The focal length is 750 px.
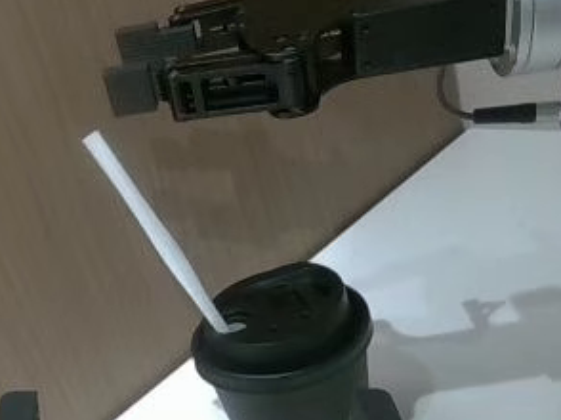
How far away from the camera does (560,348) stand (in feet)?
1.520

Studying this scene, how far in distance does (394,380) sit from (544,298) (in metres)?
0.121

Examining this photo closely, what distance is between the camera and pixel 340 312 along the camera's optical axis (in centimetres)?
35.5

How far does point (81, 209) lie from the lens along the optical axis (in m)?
0.457

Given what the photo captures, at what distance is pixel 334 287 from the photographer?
14.49 inches

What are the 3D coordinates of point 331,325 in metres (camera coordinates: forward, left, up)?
(0.349, -0.022, -0.053)

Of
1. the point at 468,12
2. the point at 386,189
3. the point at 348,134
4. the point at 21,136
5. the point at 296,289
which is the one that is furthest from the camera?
the point at 386,189

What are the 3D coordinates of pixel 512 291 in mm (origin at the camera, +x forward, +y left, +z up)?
(527, -153, -55)

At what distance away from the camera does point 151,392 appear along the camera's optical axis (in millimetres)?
507

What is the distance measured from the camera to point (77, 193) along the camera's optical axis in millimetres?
454

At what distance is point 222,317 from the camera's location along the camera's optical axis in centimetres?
35.8

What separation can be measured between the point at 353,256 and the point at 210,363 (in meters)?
0.286

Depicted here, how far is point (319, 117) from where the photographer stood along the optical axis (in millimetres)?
629

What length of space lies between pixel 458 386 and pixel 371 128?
29.5 cm

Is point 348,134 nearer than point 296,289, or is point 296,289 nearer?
point 296,289

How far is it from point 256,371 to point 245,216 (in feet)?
0.806

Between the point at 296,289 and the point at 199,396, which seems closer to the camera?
the point at 296,289

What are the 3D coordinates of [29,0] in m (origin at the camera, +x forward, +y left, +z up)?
(0.416, 0.141, 0.118)

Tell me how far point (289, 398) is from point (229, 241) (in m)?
0.237

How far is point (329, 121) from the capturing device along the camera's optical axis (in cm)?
64.1

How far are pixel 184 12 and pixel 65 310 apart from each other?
0.213 meters

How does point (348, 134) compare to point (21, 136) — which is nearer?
point (21, 136)

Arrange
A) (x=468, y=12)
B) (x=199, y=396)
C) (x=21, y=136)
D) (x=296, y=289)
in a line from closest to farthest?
1. (x=468, y=12)
2. (x=296, y=289)
3. (x=21, y=136)
4. (x=199, y=396)
